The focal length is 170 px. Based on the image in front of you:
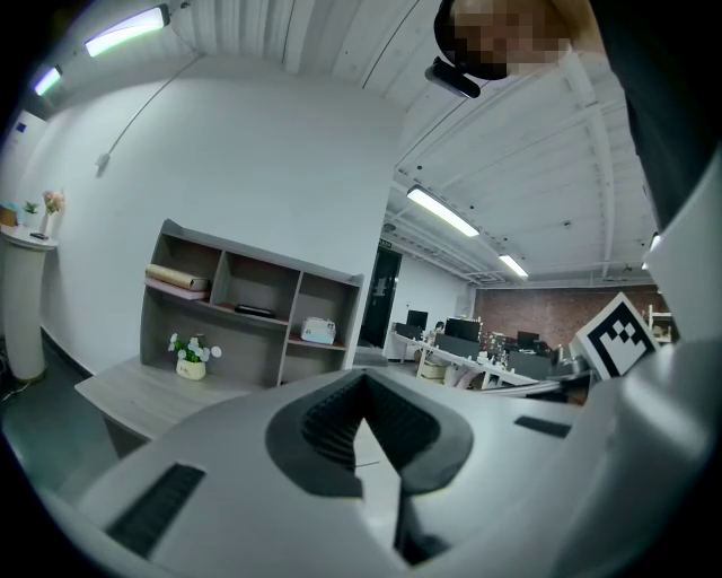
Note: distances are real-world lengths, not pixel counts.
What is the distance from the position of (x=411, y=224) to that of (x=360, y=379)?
10.183 ft

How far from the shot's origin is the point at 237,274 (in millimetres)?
622

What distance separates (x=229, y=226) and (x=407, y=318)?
11.700ft

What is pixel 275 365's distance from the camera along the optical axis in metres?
0.673

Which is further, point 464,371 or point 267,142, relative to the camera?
point 464,371

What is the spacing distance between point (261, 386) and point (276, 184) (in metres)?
0.923

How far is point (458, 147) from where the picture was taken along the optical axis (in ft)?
4.220

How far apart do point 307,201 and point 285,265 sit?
1.180 feet

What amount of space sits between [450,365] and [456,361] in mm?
665

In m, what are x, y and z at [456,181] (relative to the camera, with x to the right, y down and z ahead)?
(1.198, -1.355, 1.771)

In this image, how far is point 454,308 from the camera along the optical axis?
4.800 metres

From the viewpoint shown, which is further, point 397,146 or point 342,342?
point 397,146

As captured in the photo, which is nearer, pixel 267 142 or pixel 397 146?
pixel 267 142

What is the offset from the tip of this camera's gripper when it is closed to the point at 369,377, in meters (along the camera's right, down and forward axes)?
(-0.003, 0.003, -0.010)

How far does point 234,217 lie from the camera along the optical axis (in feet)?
1.975

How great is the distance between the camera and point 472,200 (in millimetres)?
2006

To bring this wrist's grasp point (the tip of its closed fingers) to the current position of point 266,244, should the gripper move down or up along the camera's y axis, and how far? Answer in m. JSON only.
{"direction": "up", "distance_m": 0.243}

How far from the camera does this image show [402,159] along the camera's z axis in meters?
1.678

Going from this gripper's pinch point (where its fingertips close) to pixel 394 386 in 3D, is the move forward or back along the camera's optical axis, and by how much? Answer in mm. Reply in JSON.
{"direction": "back", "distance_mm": 24}

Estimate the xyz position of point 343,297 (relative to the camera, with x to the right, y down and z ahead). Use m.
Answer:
(-0.085, 0.043, 0.801)

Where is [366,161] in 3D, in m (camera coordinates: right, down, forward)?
(0.028, -0.751, 0.871)

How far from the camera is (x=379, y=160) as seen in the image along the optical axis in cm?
91.2

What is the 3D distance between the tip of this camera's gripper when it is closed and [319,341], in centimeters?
60.0

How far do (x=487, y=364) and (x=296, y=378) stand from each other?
2.241 meters

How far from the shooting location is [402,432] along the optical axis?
6.9 centimetres

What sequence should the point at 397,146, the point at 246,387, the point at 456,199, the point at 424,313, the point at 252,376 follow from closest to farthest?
the point at 246,387 → the point at 252,376 → the point at 397,146 → the point at 456,199 → the point at 424,313

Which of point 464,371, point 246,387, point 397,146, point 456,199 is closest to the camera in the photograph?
point 246,387
